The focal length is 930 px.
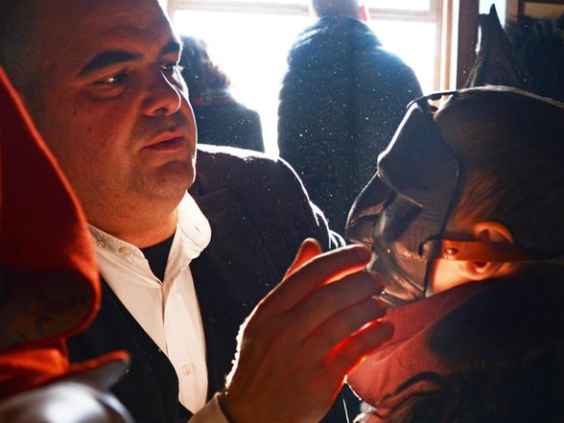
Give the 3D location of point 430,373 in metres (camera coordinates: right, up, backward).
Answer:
(0.16, -0.18, -1.02)

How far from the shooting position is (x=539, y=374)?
0.97 meters

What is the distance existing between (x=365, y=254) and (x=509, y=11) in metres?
2.33

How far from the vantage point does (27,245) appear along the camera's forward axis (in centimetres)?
54

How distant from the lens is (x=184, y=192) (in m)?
1.33

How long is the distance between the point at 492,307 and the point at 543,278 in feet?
0.26

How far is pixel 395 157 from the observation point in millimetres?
1117

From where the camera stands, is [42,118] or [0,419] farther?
[42,118]

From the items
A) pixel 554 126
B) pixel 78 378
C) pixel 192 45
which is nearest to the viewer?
pixel 78 378

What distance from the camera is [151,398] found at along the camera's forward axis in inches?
46.6

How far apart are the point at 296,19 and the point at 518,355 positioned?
2.94 meters

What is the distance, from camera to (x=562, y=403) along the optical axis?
3.14 feet

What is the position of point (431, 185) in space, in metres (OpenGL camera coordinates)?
(0.17, 0.03, -1.08)

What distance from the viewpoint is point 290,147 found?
7.29 feet

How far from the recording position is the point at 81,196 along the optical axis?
4.44 feet

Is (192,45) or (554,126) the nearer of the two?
(554,126)

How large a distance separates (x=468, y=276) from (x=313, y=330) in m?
0.25

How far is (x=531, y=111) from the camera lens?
108cm

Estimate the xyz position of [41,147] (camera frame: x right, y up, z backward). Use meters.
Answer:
(-0.15, 0.04, -0.57)

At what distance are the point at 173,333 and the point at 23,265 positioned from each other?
0.79 meters

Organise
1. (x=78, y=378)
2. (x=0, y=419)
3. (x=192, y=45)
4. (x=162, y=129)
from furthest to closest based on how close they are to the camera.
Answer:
(x=192, y=45) → (x=162, y=129) → (x=78, y=378) → (x=0, y=419)

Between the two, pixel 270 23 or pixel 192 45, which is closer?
pixel 192 45

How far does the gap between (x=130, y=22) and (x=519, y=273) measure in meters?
0.65
